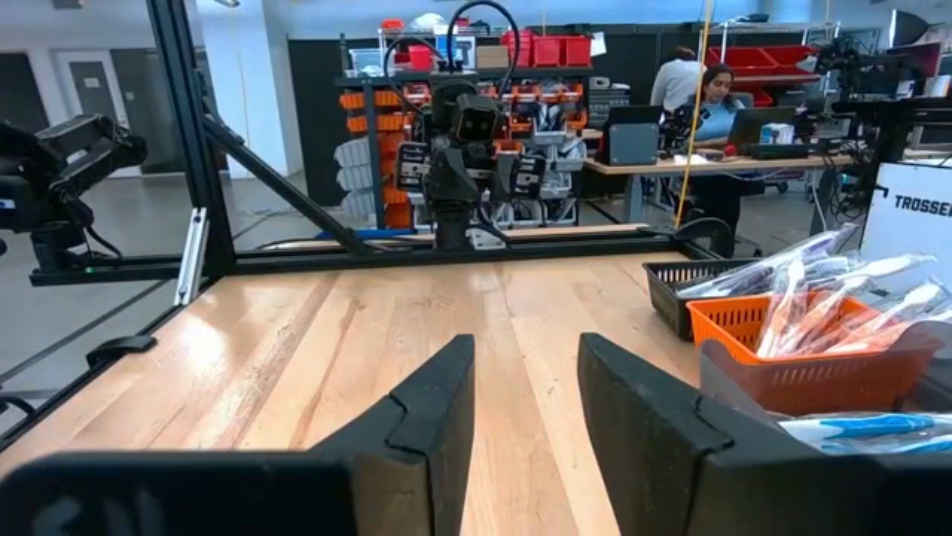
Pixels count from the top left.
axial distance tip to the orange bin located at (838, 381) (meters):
0.21
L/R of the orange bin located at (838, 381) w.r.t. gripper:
right
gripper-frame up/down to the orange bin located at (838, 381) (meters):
down: 0.15
